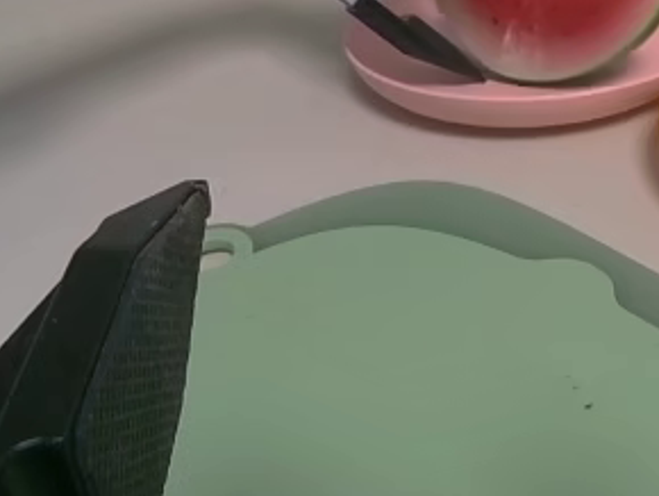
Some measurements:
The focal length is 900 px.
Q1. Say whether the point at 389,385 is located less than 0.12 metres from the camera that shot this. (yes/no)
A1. no

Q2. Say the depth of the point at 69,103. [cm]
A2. 47.5

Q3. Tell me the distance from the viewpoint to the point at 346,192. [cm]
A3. 35.6

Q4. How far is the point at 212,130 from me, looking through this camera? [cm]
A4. 42.4

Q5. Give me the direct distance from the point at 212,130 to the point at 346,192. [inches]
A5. 3.8

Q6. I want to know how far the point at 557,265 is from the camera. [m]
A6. 0.298

